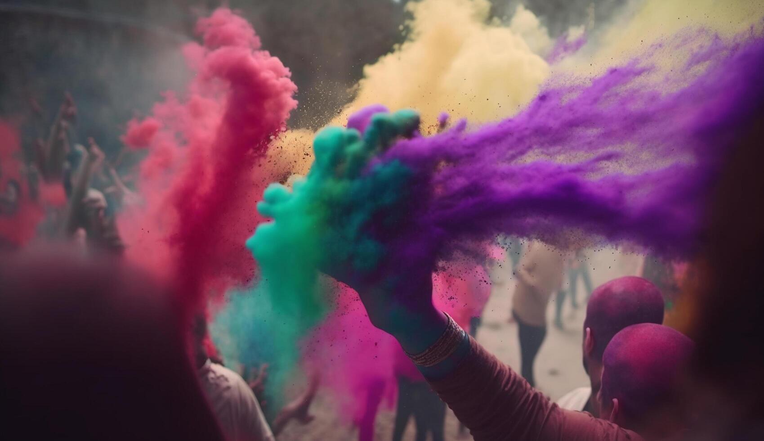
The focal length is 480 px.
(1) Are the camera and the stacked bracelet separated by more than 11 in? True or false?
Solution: true
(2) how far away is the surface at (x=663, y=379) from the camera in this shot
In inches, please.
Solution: about 24.0 in
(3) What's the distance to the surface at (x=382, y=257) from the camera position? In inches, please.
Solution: about 20.6 in
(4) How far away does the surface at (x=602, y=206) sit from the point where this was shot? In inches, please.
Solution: about 21.6 in
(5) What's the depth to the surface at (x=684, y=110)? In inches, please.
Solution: about 21.9 in
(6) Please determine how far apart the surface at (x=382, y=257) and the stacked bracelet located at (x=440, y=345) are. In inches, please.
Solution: about 5.1 in
